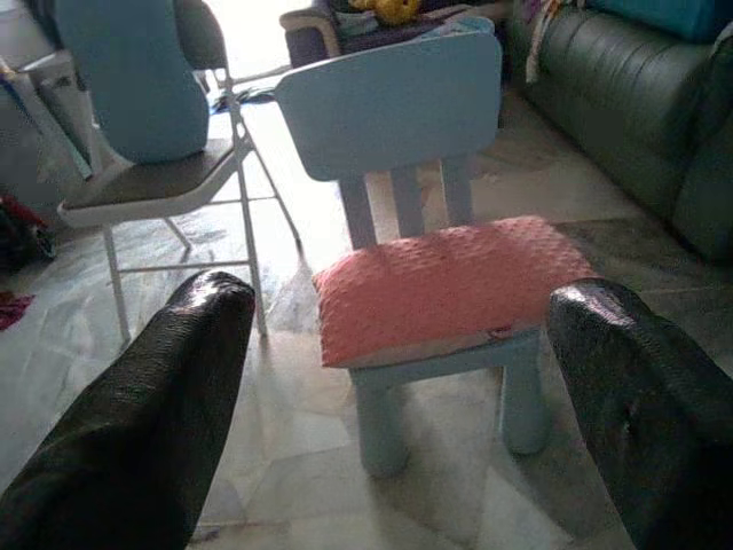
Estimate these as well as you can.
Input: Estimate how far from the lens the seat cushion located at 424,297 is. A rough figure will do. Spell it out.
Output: Sixty-five centimetres
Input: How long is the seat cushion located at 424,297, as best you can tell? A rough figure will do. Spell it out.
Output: Thirty-nine centimetres
